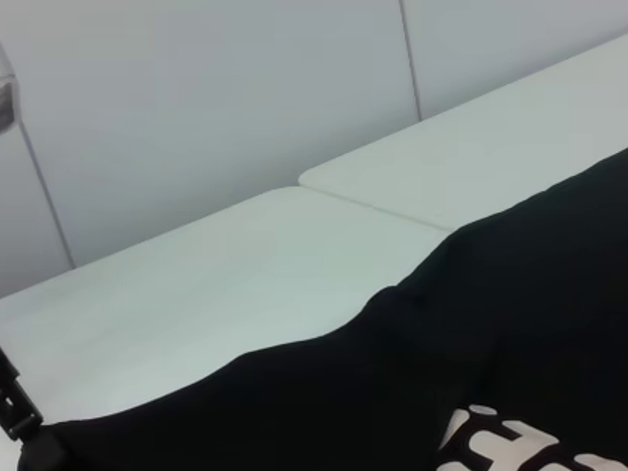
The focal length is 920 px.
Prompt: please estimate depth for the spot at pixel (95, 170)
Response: The spot at pixel (95, 170) appears at a camera distance of 84.3 centimeters.

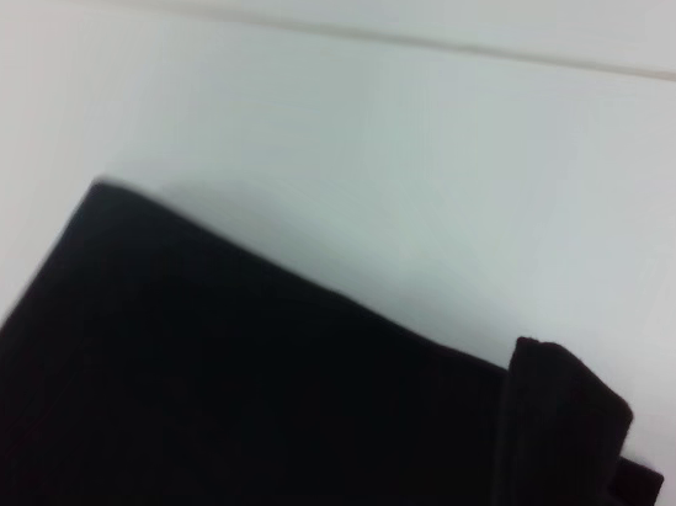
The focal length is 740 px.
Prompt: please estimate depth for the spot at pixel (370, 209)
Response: The spot at pixel (370, 209) appears at a camera distance of 31.8 centimeters.

